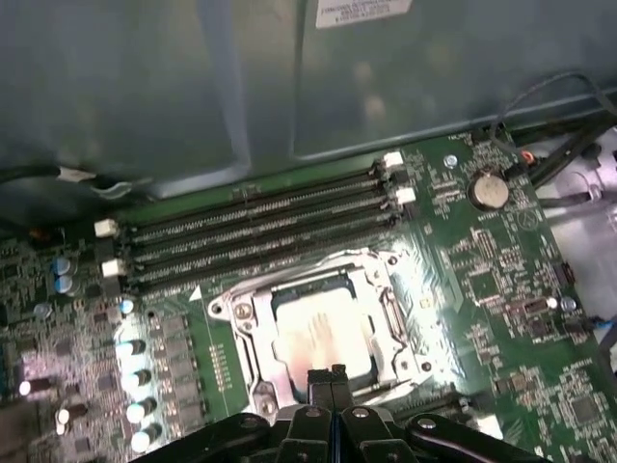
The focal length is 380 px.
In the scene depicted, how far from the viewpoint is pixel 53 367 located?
180mm

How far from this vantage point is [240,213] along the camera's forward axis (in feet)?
0.663

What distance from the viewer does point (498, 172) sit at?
21.4cm

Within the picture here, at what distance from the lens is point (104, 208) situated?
0.196m

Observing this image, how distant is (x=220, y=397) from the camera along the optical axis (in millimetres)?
183

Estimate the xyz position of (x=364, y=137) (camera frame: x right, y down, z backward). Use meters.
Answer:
(0.031, -0.052, -0.203)

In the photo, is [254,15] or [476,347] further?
[476,347]

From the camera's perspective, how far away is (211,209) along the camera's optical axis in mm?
201

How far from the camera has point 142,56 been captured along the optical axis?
10.8cm

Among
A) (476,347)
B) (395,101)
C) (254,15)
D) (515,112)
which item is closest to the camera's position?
(254,15)

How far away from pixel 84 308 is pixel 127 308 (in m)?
0.026

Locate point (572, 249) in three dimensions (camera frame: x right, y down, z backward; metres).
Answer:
(0.162, 0.008, -0.230)

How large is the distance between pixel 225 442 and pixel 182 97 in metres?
0.108

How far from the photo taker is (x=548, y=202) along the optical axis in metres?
0.232

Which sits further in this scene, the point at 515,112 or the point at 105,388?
the point at 515,112

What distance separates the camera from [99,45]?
0.100 meters

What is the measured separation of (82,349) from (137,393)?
34mm

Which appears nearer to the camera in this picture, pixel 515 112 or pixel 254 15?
pixel 254 15

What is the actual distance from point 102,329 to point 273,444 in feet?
0.409

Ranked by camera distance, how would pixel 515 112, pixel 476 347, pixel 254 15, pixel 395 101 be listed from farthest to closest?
pixel 515 112 → pixel 476 347 → pixel 395 101 → pixel 254 15

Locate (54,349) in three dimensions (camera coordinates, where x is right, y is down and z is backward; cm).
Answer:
(-12.1, 5.5, -18.1)

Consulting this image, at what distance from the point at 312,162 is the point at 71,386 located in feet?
0.532

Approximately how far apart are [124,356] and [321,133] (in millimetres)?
140
